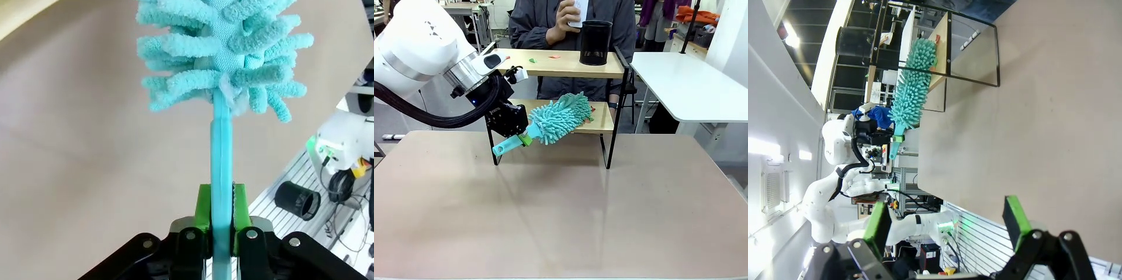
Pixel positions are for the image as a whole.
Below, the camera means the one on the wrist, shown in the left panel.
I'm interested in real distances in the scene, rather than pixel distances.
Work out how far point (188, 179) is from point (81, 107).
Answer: Roughly 18.0 cm
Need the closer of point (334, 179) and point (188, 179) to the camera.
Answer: Point (188, 179)
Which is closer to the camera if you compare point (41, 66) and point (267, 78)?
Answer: Point (267, 78)
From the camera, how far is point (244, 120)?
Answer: Roughly 40.8 cm
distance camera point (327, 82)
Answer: Roughly 49.0 cm
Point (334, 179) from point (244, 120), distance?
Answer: Roughly 58.0 cm
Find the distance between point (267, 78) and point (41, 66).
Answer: Roughly 26.3 cm
